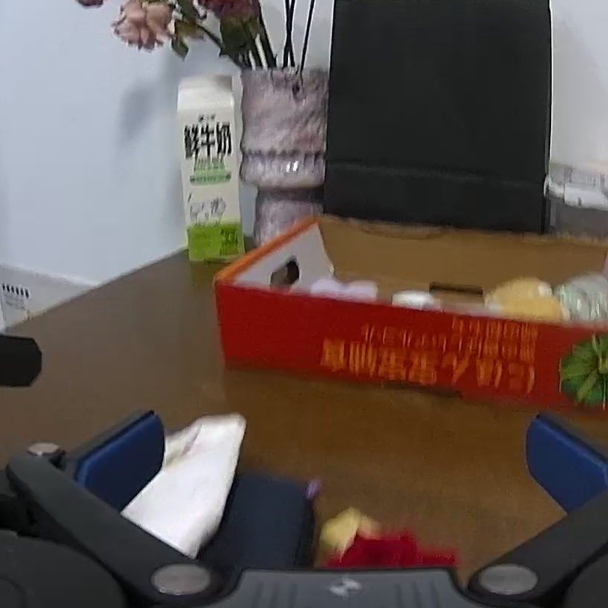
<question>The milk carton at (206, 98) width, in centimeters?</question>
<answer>7.2 centimeters.</answer>
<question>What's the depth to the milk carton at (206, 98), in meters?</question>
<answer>0.641 meters.</answer>
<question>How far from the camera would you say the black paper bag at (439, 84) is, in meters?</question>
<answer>0.560 meters.</answer>
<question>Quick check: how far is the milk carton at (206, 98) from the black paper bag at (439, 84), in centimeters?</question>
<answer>28.3 centimeters.</answer>
